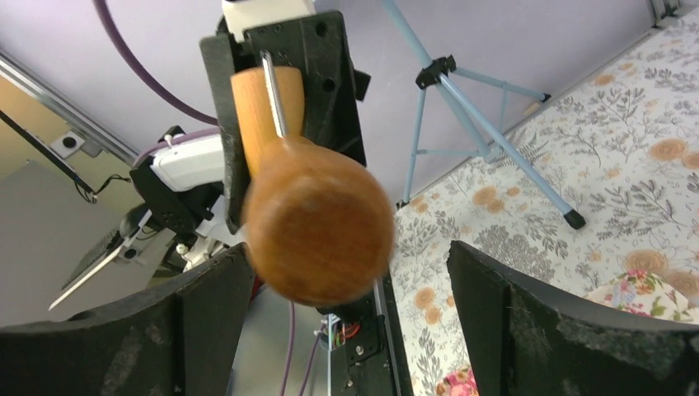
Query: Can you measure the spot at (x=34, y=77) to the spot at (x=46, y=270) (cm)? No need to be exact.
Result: Around 154 cm, point to point.
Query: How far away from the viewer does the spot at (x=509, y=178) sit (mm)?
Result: Maybe 646 mm.
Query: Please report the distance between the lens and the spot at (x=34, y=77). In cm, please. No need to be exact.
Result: 69 cm or so.
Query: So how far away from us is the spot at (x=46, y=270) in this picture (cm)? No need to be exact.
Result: The spot at (x=46, y=270) sits about 177 cm away.
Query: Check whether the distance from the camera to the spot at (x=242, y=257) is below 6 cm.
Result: No
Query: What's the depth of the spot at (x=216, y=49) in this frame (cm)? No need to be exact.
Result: It's 21 cm away.
